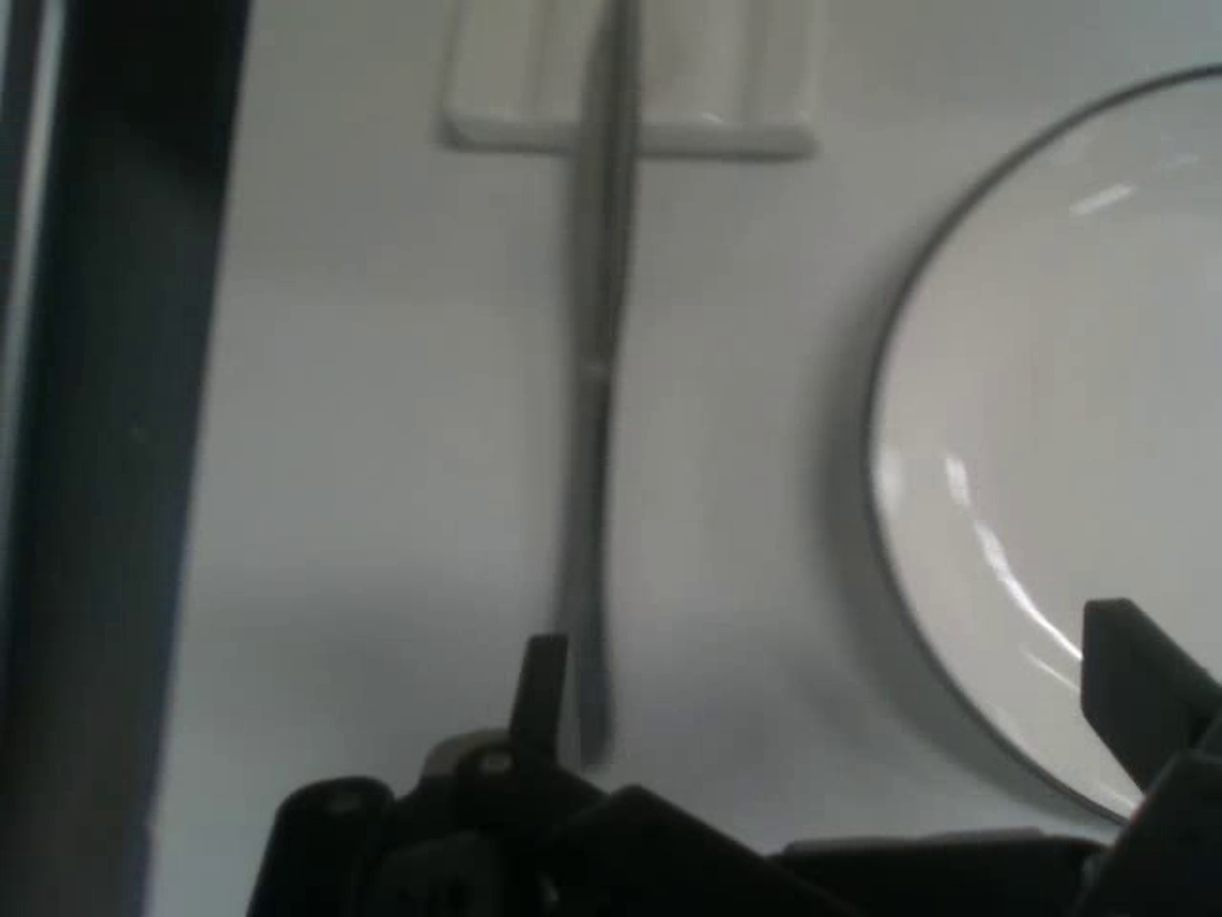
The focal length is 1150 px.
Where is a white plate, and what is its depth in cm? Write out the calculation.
Position in the image: (1045, 421)
Endpoints: (1046, 136), (1046, 772)
Span in pixels = 772 − 136 = 636 px
Physical span ≈ 15.4 cm
Depth = focal length × physical span ÷ span in pixels = 1150 × 15.4 ÷ 636 = 27.8 cm
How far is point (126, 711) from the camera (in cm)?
59.6
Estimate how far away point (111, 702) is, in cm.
58.6
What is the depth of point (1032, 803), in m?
0.307
